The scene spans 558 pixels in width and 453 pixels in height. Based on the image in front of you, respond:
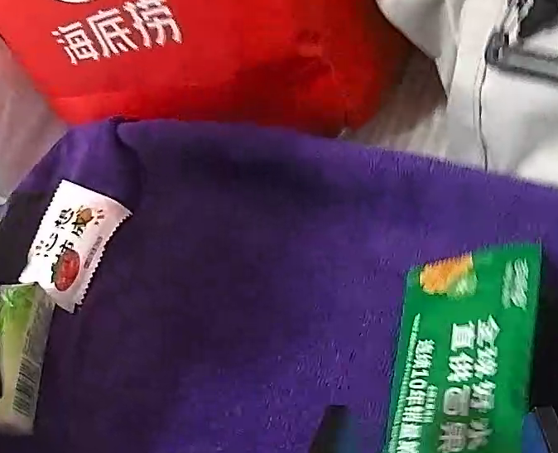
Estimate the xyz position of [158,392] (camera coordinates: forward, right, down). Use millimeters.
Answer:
(206, -54, 67)

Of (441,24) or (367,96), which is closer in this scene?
(441,24)

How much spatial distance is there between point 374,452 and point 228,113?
0.174 meters

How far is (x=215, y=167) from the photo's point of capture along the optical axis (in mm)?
253

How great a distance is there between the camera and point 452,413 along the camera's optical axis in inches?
5.41

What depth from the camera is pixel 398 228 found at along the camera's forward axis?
202 mm

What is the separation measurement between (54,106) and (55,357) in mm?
179

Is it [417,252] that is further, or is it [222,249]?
[222,249]

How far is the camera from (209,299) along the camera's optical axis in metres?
0.225

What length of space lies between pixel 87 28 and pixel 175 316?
15.7 cm

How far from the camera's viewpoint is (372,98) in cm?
25.0

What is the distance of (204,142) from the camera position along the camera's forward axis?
0.252m

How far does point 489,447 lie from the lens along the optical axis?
0.399 ft

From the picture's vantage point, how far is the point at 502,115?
165 mm

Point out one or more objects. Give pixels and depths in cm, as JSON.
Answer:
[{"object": "purple towel", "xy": [231, 306], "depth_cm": 21.8}]

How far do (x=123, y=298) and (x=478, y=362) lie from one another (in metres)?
0.173

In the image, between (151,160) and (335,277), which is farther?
(151,160)

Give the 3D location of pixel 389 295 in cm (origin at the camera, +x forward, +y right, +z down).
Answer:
(19.2, 4.2, 2.7)
